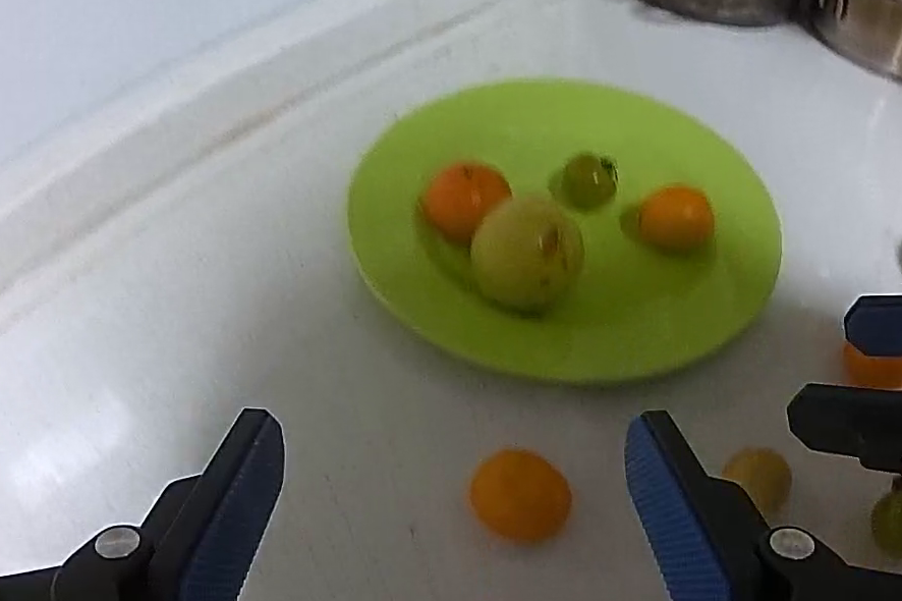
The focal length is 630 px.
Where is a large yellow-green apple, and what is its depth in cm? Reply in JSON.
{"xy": [525, 251], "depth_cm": 24.5}
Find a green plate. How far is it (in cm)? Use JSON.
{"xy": [666, 327], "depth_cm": 25.6}
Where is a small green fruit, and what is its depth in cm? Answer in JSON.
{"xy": [589, 179], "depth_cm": 30.4}
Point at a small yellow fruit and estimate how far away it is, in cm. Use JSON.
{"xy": [759, 475], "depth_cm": 19.7}
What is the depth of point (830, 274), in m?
0.29
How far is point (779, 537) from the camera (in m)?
0.07
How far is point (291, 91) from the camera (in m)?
0.40
